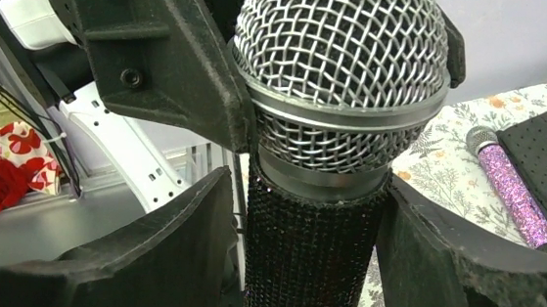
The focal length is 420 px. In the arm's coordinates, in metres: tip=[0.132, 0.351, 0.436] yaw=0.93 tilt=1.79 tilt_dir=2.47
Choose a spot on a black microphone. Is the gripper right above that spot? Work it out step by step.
Black microphone: pixel (340, 44)
Where the gripper would land: below the picture
Error right in the picture ≈ 0.018 m
Error up in the picture ≈ -0.037 m (measured in the arm's xy plane; from this camera angle, the point appears above the landing spot)
Picture right, in the arm's axes = (cos(yaw), sin(yaw)) = (cos(0.93), sin(0.93)) = (0.598, 0.802)
Picture up, in the arm's axes = (-sin(yaw), cos(yaw)) = (-0.802, 0.598)
Move = error right * picture right + error up * picture up = 0.018 * (0.598, 0.802) + (-0.037) * (-0.802, 0.598) = (0.040, -0.008) m
Goal = tip + move = (0.132, 0.351) + (0.040, -0.008) = (0.172, 0.343) m
Distance to move = sqrt(0.040^2 + (-0.008)^2) = 0.041 m
Lined up (within 0.02 m)? 0.041 >= 0.02, so no
